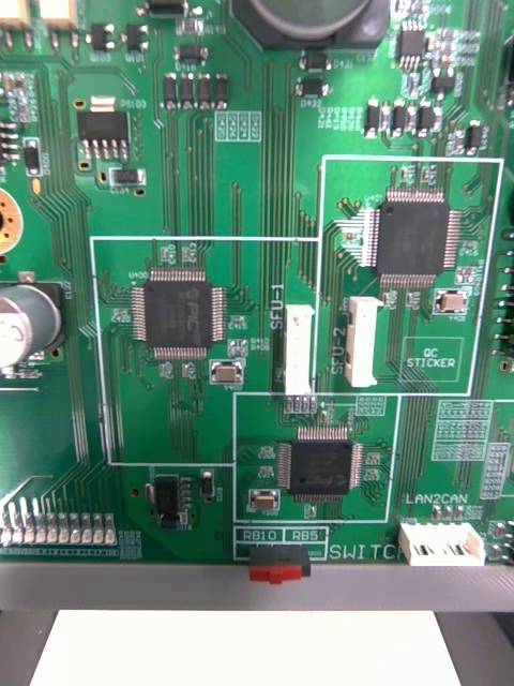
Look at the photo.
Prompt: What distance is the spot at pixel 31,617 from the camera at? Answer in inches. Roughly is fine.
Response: About 3 in from the camera.

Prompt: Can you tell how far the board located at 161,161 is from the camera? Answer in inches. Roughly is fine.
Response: I'd say 2 in.

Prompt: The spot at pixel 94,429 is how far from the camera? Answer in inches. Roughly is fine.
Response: It's 3 in away.

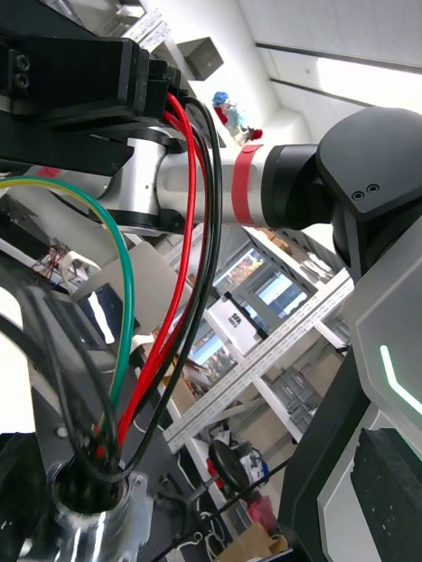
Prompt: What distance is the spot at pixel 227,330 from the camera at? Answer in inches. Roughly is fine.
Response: About 116 in from the camera.

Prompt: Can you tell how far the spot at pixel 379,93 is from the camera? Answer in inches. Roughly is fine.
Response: I'd say 124 in.

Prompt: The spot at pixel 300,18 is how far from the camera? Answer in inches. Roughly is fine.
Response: It's 130 in away.

